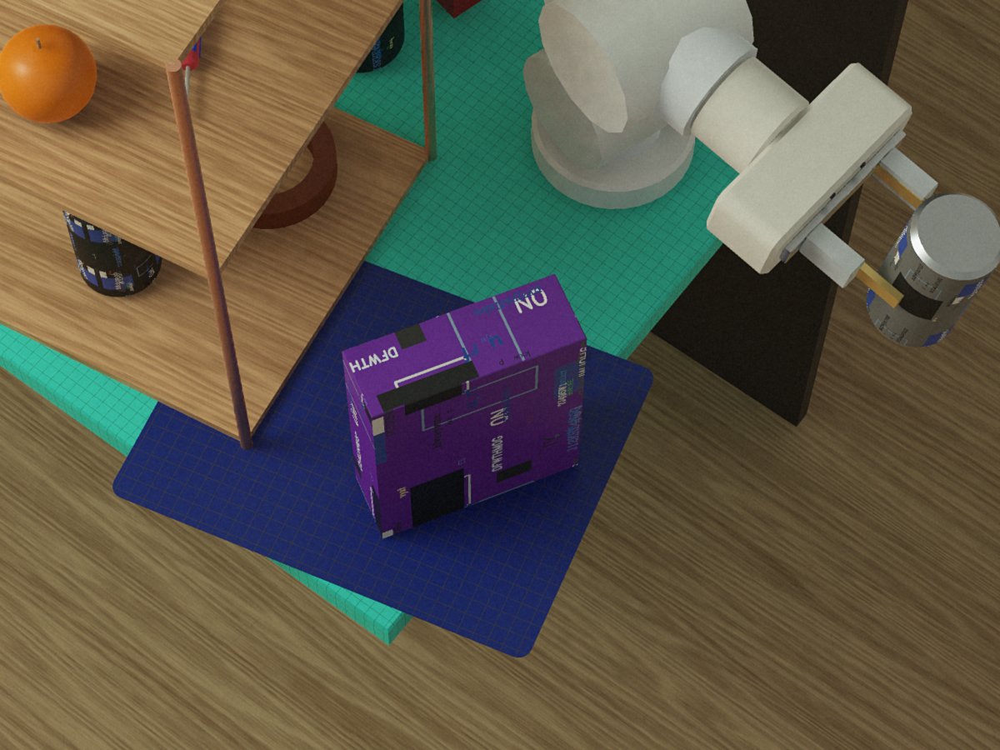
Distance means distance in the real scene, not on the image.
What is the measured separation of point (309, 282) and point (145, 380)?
155 mm

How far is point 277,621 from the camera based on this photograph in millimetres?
2713

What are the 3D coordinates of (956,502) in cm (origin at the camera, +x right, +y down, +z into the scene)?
(49.8, 13.9, 278.1)

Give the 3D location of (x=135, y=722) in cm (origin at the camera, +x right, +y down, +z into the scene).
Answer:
(-38.1, 36.4, 266.0)

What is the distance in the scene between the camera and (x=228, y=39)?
6.093 ft

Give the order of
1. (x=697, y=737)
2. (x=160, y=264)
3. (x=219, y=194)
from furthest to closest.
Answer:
1. (x=697, y=737)
2. (x=160, y=264)
3. (x=219, y=194)

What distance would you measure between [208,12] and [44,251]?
565 millimetres

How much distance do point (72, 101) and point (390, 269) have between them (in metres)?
0.373

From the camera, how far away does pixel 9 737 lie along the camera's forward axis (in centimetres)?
265.2

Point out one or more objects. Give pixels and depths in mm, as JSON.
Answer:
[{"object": "box", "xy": [467, 404], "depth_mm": 1822}]

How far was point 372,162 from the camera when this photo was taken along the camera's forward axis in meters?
2.112

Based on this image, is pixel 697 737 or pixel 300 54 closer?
pixel 300 54

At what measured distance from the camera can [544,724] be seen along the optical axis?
266.1 cm

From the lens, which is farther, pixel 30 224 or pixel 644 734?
pixel 644 734

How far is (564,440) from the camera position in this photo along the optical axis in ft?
6.376

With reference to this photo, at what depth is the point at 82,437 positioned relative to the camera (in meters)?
2.813

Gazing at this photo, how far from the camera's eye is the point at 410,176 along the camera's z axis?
210.6cm

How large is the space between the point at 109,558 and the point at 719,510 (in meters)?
0.663
